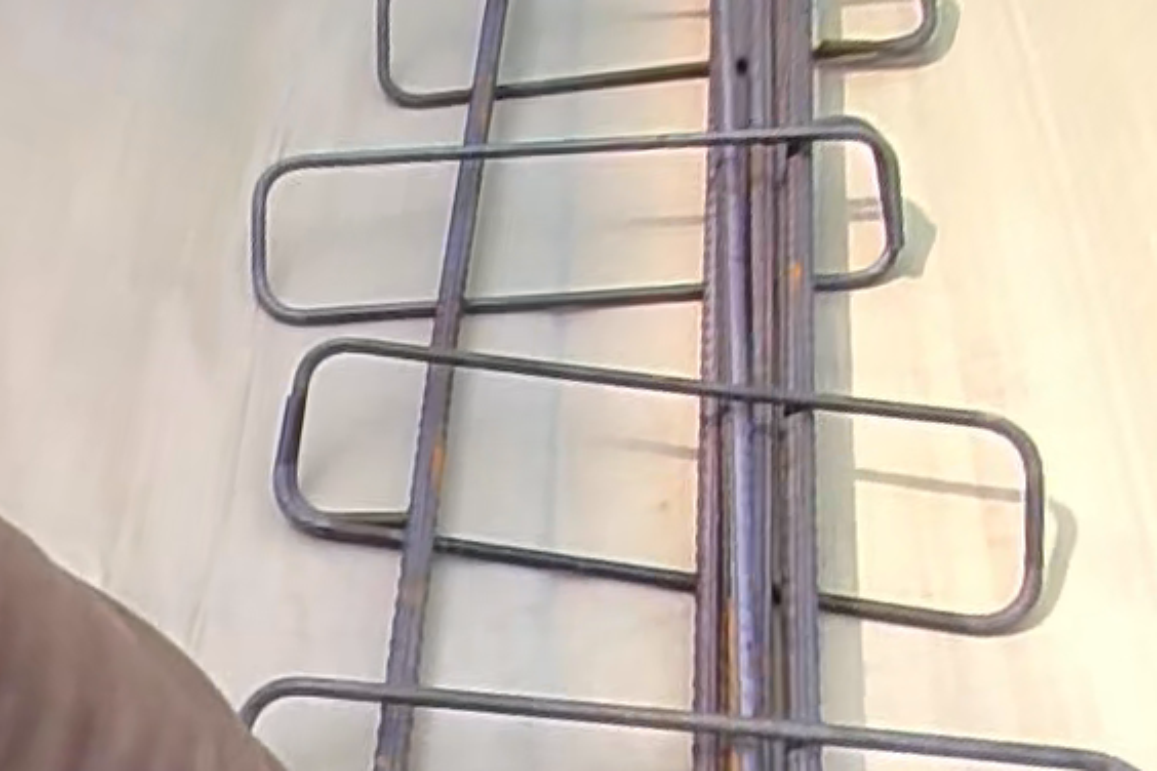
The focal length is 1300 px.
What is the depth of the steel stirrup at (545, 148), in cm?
61.6
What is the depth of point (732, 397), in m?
0.507
